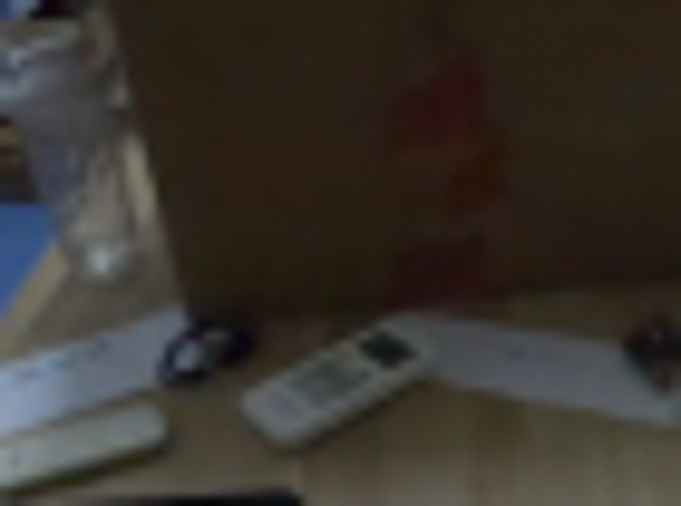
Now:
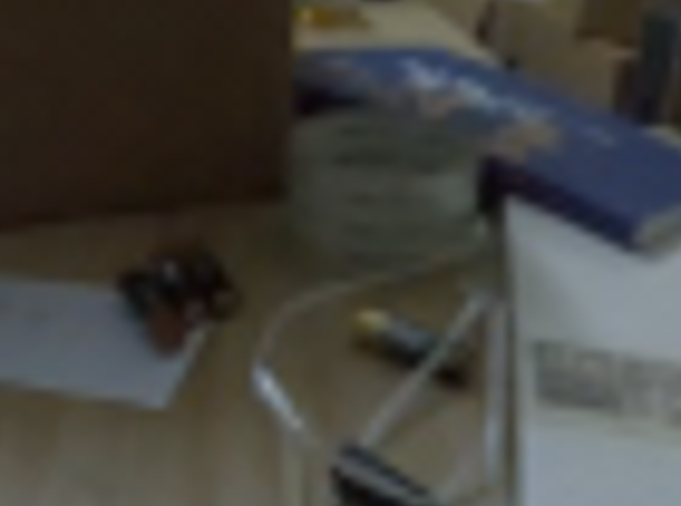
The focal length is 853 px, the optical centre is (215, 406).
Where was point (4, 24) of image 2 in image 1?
[540, 161]
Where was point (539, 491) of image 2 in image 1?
out of view
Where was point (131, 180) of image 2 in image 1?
[605, 264]
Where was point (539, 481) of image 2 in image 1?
out of view
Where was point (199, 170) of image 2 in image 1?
[646, 258]
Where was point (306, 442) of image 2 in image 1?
out of view
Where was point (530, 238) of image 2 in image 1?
out of view
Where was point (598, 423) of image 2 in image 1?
out of view
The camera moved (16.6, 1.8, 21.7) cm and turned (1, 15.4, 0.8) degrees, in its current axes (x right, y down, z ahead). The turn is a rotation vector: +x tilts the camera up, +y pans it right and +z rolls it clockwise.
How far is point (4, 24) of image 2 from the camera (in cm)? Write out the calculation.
Match in image 1: (540, 161)
Lens distortion: too large to triangulate
Depth by eye ≈ 35.8 cm
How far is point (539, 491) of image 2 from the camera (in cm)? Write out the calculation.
Match in image 1: out of view, so can't triangulate
Depth by eye ≈ 24.5 cm
